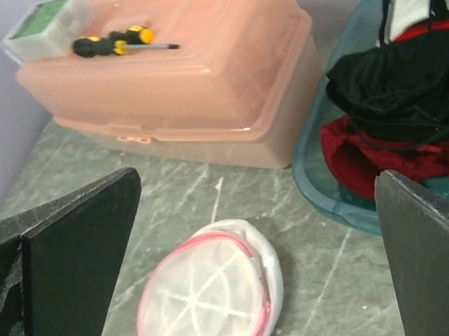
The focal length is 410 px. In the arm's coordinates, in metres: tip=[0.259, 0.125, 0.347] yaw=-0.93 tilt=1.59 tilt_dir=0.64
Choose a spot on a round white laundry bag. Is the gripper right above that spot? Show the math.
Round white laundry bag: pixel (211, 298)
Spot straight below the gripper: below the image
Offset right in the image ≈ -0.196 m
Offset up in the image ≈ 0.068 m
Image right, in the arm's axes = (cos(yaw), sin(yaw)) = (cos(-0.93), sin(-0.93)) = (0.598, -0.802)
Image up, in the arm's axes = (-sin(yaw), cos(yaw)) = (0.802, 0.598)
Move = offset right * image right + offset up * image up = -0.196 * (0.598, -0.802) + 0.068 * (0.802, 0.598) = (-0.063, 0.198) m
Target = tip + move = (0.259, 0.125) + (-0.063, 0.198) = (0.196, 0.323) m
Distance to move = sqrt((-0.063)^2 + 0.198^2) = 0.208 m
Lined up (within 0.02 m)? 0.208 >= 0.02, so no
